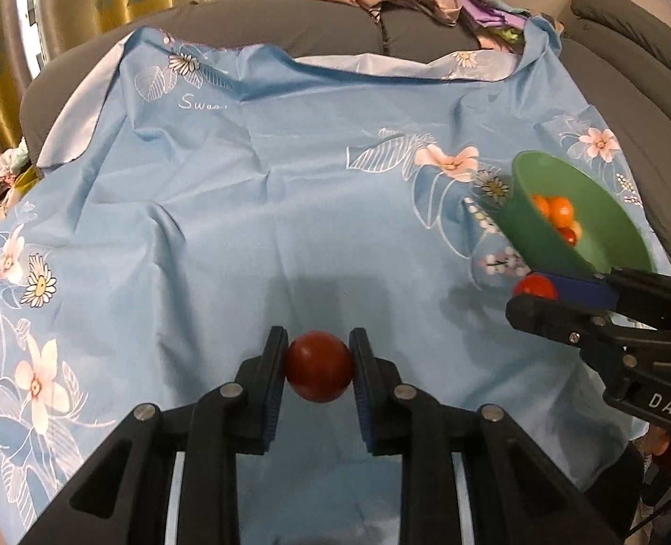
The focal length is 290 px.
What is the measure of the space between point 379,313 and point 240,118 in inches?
13.61

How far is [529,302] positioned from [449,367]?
96 millimetres

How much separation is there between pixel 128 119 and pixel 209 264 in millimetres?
322

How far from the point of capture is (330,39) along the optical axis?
1.364 ft

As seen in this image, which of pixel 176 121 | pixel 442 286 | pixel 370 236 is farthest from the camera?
pixel 176 121

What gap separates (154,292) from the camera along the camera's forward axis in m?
0.18

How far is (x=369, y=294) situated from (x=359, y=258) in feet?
0.11

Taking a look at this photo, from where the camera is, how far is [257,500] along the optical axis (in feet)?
0.42

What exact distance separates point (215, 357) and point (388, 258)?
0.520 ft

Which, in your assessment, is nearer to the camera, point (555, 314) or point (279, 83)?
point (555, 314)

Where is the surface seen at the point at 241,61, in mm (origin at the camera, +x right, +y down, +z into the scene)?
(-146, -334, 353)

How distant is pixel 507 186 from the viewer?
32.3 cm

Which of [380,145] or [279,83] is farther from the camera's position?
[279,83]

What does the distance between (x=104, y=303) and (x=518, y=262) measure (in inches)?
13.69

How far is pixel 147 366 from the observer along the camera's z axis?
14.8 centimetres

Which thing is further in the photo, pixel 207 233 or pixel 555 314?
pixel 207 233

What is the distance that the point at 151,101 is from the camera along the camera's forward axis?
1.079 feet

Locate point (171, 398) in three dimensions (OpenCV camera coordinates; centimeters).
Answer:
(-9.3, 7.4, 13.6)

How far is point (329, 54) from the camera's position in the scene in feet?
1.41

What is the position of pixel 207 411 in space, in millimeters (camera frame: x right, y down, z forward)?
(-33, 37, 65)

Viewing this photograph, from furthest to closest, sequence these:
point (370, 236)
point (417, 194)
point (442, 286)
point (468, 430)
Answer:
point (417, 194) → point (370, 236) → point (442, 286) → point (468, 430)

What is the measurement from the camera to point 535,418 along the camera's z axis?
152mm

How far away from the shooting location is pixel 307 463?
14.9cm
